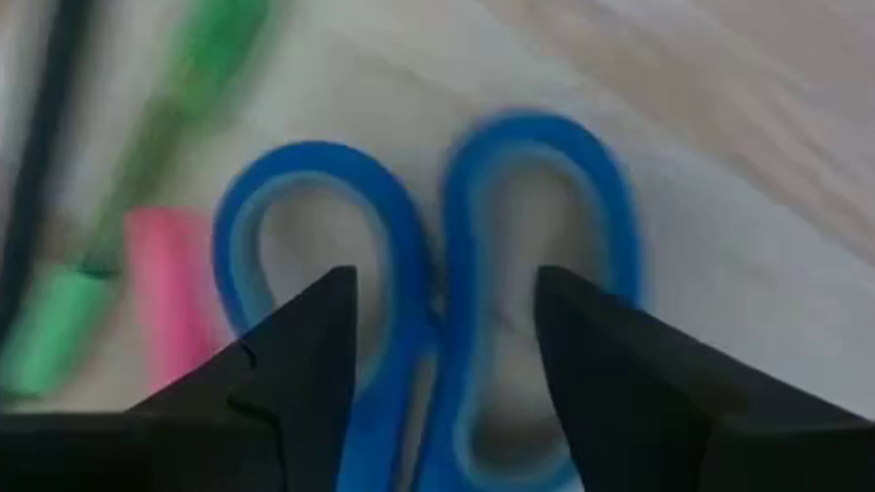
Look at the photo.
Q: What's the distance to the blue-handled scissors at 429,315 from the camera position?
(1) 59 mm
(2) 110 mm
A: 2
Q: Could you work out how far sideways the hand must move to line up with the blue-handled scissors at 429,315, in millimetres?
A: left: 4 mm
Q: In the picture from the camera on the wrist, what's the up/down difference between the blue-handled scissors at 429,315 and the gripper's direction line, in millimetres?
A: down: 5 mm
